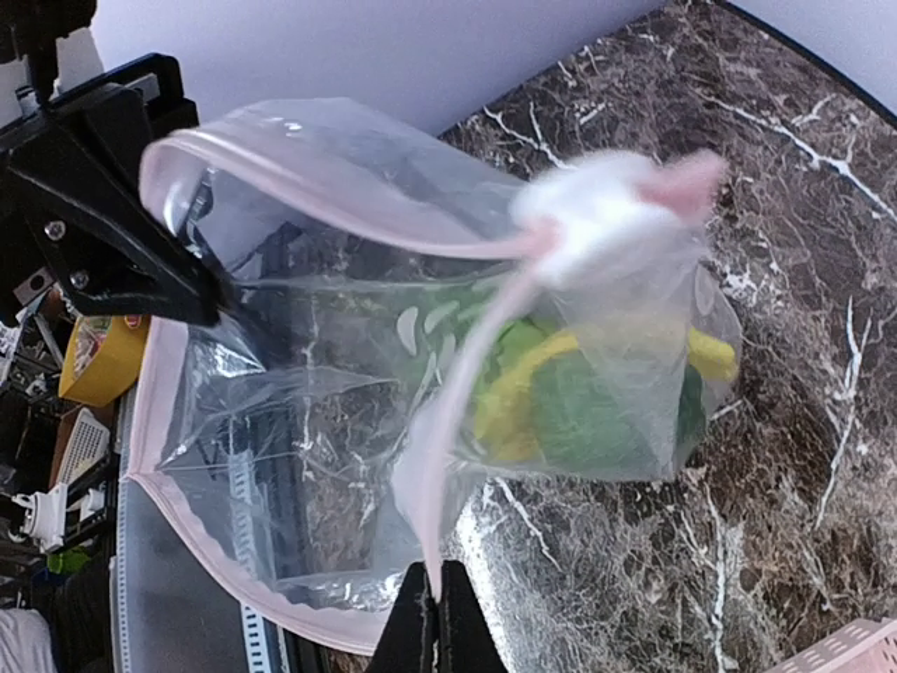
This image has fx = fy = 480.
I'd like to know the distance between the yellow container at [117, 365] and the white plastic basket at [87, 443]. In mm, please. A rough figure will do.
about 705 mm
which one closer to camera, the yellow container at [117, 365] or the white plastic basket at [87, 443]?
the yellow container
